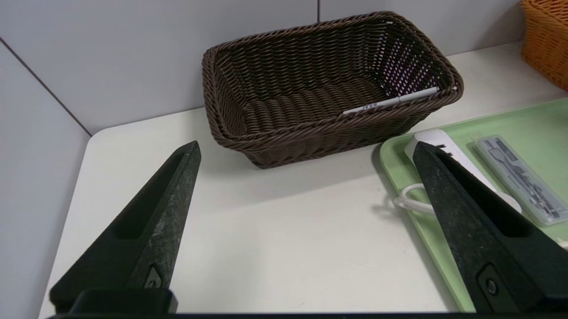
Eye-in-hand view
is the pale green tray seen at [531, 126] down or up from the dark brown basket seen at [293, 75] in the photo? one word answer Down.
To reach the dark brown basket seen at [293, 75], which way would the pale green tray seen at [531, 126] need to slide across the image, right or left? Left.
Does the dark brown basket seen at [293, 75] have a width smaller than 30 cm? Yes.
